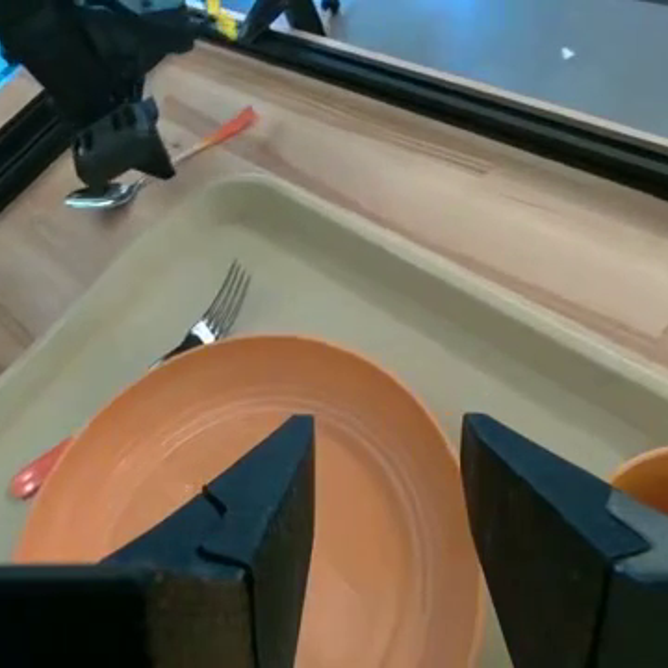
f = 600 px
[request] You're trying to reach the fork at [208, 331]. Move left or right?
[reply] left
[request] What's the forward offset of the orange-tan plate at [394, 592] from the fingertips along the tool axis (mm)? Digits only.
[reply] 131
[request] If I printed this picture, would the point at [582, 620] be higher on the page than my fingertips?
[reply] no
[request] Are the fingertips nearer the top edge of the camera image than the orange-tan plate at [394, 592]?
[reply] yes
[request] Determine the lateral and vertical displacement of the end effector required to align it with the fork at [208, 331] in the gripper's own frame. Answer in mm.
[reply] left 94, down 77
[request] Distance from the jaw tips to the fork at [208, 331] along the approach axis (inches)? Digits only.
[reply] 10.5
